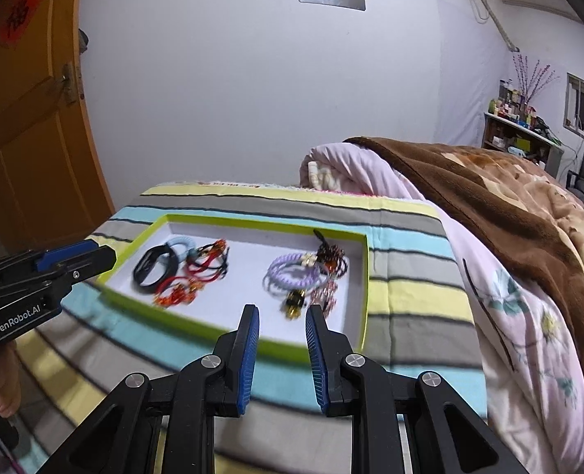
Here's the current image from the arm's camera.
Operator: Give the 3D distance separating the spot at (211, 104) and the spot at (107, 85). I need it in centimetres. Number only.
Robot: 59.7
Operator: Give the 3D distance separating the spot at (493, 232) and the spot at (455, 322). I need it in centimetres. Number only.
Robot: 35.9
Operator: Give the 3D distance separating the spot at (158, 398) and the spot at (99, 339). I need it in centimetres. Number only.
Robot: 21.9
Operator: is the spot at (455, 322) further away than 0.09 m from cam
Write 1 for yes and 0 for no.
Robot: 1
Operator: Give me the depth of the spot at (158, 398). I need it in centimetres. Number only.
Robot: 5.8
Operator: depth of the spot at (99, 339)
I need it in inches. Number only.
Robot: 7.6
